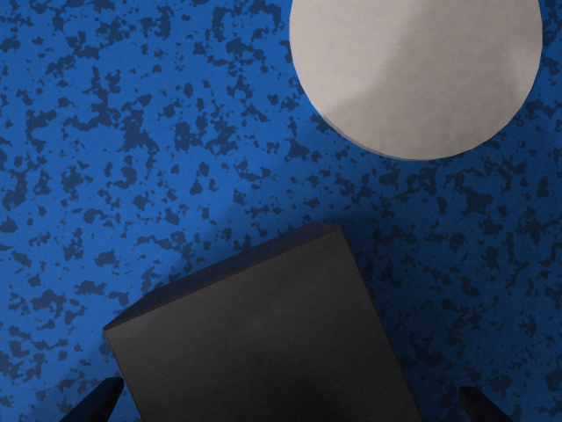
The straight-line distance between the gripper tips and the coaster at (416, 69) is 11.2 cm.
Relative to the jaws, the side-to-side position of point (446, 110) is 5.6 cm to the right.
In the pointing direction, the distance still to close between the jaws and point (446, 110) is 6.1 cm.
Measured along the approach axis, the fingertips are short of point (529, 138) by 6.5 cm.
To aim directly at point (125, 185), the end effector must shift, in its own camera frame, up.
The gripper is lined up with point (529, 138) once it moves 9.0 cm to the right and 5.6 cm up.
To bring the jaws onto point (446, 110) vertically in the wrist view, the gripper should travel 6.6 cm up.
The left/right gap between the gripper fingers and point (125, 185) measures 5.6 cm to the left.
